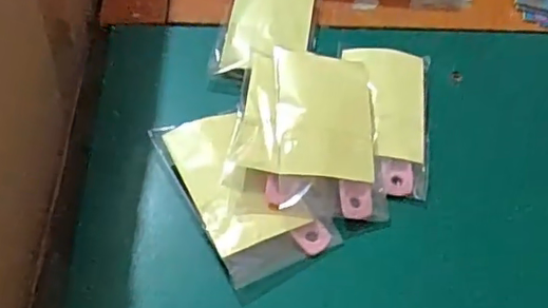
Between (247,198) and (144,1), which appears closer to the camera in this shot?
(247,198)

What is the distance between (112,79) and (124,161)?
2.97 inches

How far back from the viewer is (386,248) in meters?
0.363

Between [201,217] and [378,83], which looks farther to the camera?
[378,83]

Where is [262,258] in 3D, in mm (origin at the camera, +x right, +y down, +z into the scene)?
(-7, 60, 346)

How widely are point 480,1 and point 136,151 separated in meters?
0.302

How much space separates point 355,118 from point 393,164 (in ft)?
0.125

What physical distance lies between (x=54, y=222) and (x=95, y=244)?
0.159 feet

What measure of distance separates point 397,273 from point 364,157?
0.075 metres

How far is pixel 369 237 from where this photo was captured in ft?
1.193

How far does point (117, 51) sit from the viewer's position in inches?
17.85

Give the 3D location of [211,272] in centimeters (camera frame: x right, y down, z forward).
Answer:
(-3.5, 6.6, 33.9)

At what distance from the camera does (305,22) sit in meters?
0.461

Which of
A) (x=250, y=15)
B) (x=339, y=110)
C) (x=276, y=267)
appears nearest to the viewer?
(x=276, y=267)

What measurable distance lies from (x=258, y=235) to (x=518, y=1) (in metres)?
0.310

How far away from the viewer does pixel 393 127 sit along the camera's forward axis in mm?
400

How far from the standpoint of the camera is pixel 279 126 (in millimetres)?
377

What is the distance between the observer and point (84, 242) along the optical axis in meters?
0.355

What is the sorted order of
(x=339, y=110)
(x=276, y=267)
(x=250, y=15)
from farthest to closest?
(x=250, y=15), (x=339, y=110), (x=276, y=267)

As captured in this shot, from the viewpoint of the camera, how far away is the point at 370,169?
1.234 ft

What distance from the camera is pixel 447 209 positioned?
0.373m

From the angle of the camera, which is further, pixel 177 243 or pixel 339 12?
pixel 339 12

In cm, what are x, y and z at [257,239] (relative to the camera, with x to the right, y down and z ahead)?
(-1.0, 4.9, 34.8)
